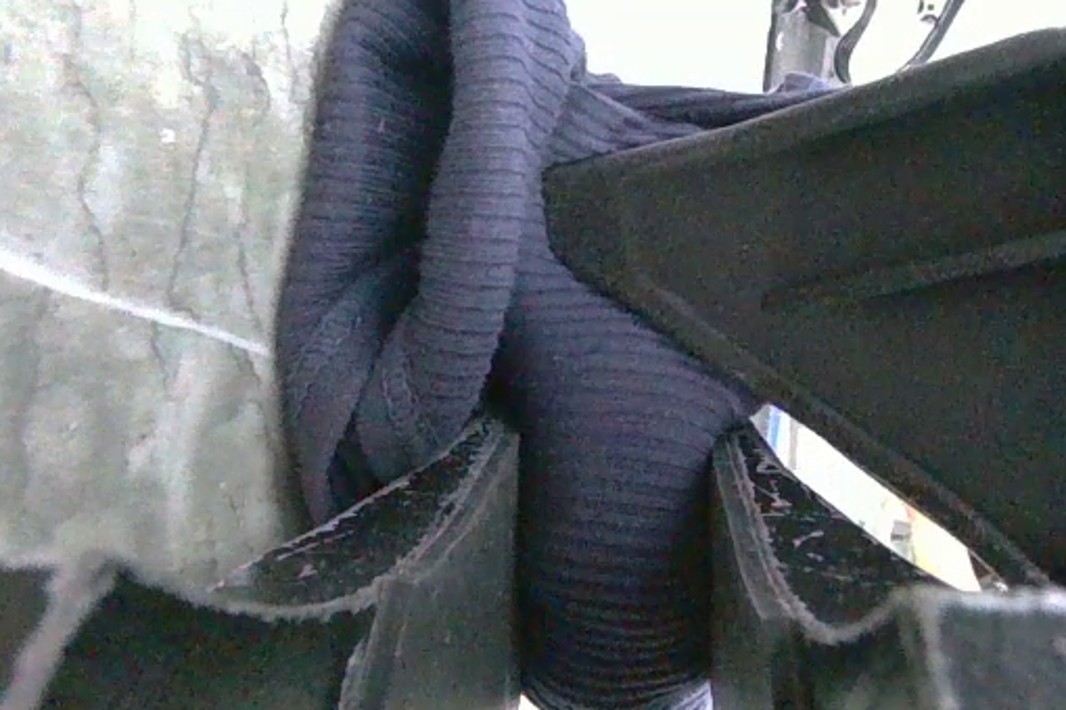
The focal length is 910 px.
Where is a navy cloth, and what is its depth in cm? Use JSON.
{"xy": [439, 318], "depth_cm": 10.6}
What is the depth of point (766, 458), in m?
0.11
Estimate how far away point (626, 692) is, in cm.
11.8
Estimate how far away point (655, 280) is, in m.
0.12
